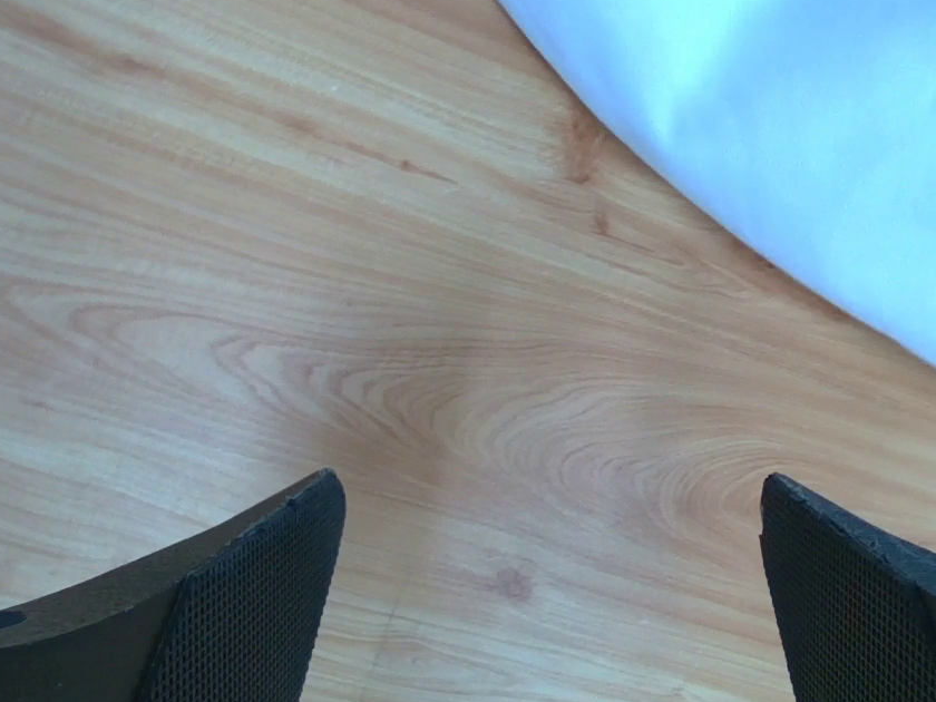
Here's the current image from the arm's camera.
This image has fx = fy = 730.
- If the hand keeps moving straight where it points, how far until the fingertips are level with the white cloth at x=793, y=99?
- approx. 15.1 centimetres
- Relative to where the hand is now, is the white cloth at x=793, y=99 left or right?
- right
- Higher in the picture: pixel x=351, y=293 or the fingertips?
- pixel x=351, y=293
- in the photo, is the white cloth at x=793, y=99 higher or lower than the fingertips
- higher
